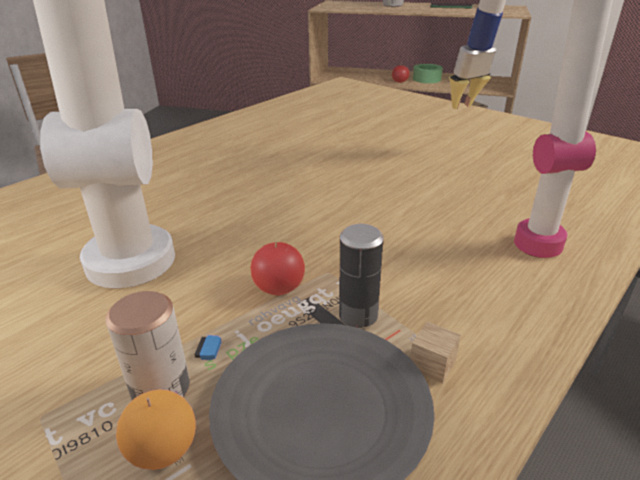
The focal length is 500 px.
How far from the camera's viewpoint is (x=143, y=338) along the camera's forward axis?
48.5 cm

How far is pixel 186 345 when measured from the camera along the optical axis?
2.065 feet

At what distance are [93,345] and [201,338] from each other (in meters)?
0.139

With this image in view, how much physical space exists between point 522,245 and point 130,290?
1.987 feet

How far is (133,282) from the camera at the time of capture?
725 mm

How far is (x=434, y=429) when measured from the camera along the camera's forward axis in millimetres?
522

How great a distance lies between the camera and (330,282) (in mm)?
735

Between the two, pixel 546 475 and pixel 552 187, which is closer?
pixel 552 187

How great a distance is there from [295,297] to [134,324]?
26.6 centimetres

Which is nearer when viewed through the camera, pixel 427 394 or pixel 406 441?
pixel 406 441

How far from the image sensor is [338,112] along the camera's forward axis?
54.25 inches

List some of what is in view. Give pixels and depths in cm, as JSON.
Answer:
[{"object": "plug", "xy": [208, 347], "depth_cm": 61.3}, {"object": "block", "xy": [435, 351], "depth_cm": 55.8}]

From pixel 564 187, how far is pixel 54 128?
0.705m

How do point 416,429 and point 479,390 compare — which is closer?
point 416,429

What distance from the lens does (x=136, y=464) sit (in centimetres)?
46.0

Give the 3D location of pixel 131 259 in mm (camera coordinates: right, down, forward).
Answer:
(-278, 29, 730)

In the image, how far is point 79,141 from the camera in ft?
2.057

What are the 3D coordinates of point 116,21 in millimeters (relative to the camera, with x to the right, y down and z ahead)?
(-1478, -1587, 3600)
